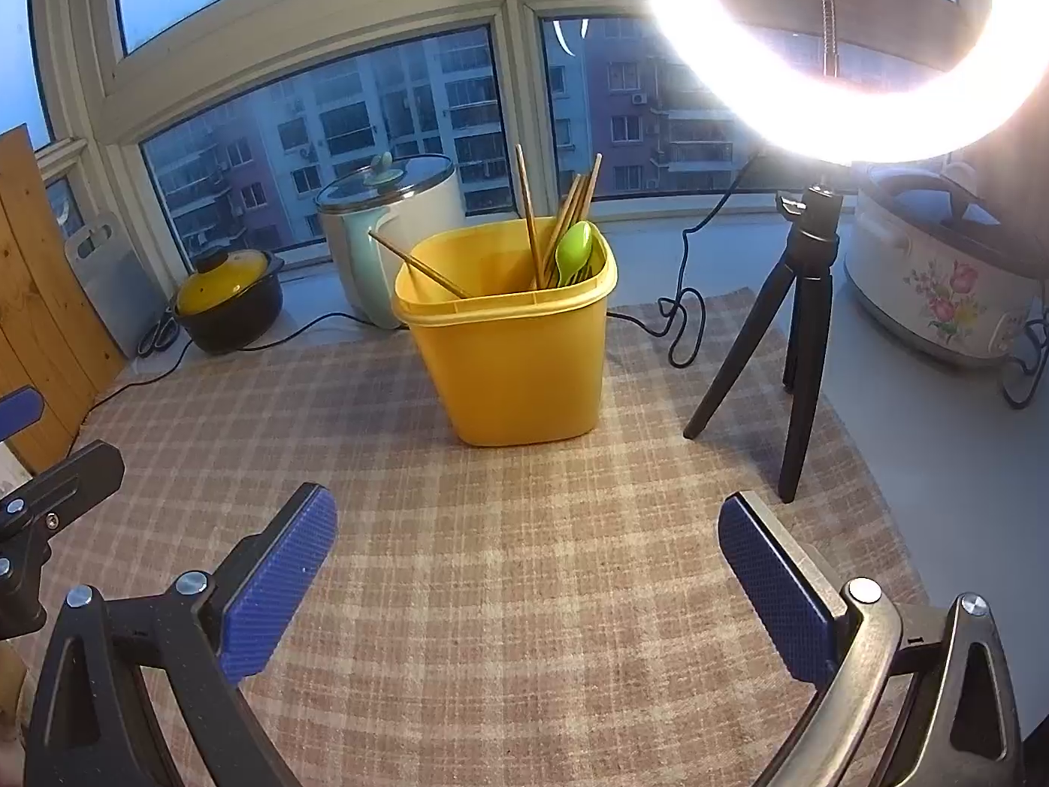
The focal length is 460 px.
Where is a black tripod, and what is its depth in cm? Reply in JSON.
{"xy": [810, 255], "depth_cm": 22.2}
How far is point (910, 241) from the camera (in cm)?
31.7
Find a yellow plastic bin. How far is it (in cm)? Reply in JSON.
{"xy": [513, 364], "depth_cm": 29.5}
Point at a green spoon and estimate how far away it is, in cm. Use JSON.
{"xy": [572, 252], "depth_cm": 32.2}
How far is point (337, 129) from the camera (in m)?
0.587
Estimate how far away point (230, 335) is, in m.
0.507
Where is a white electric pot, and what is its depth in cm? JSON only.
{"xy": [409, 201], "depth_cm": 44.4}
